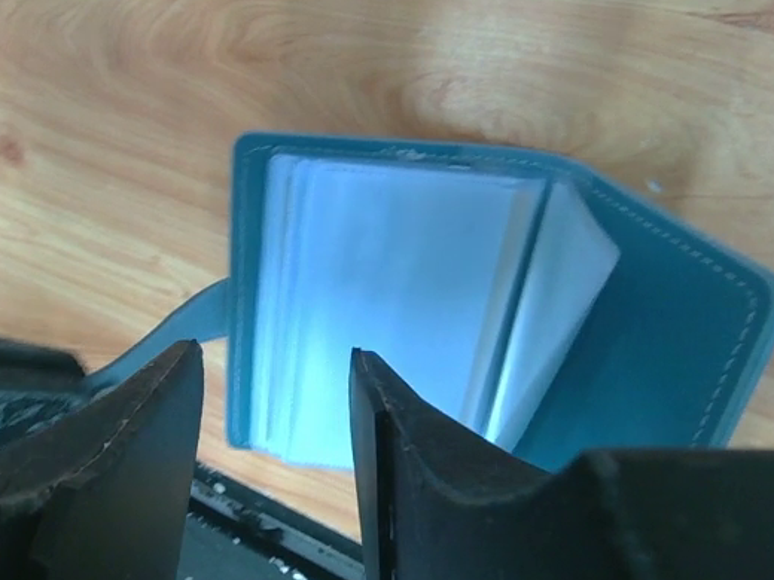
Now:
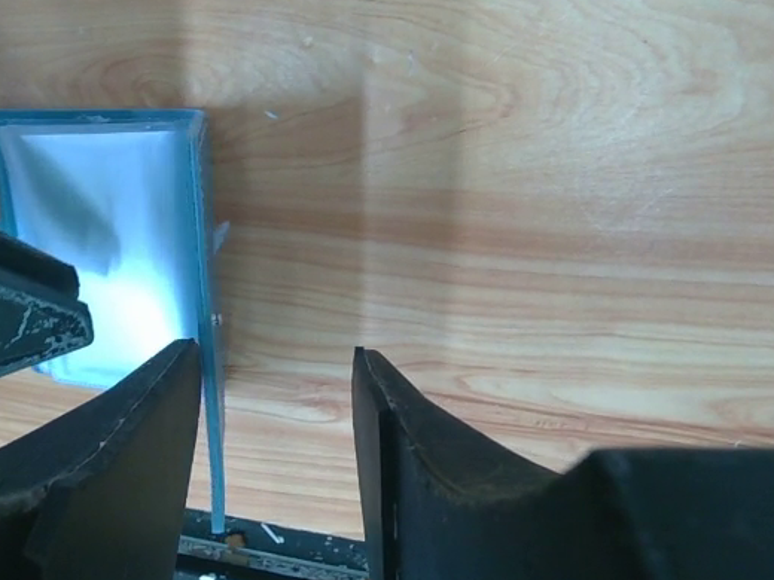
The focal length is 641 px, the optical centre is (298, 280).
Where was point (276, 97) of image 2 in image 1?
[670, 167]
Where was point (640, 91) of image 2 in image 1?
out of view
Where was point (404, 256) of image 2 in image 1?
out of view
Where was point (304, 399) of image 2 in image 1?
hidden
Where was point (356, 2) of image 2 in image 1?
out of view
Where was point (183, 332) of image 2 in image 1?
[460, 407]
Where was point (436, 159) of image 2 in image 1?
out of view
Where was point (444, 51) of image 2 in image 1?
out of view
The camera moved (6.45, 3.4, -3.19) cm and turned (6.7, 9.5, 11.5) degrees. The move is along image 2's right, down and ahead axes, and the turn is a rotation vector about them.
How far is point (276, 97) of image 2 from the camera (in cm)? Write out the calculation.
Same point in image 1: (670, 167)
Lens distortion: small
Without the rotation = (670, 167) rotated by (-6.7, -9.5, -11.5) degrees = (515, 193)
Parallax in x = 515 - 276 = 239 px
Pixels from centre = 515 - 298 = 217 px
Depth = (focal length × move right - pixels from centre × move ahead) / parallax = (641 × 6.45 - 217 × (-3.19)) / 239 = (4134.45 - (-692.23)) / 239 = 4826.68 / 239 = 20.2 cm
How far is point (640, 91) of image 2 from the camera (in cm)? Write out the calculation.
Same point in image 1: out of view, so can't triangulate
Depth by eye ≈ 17.1 cm
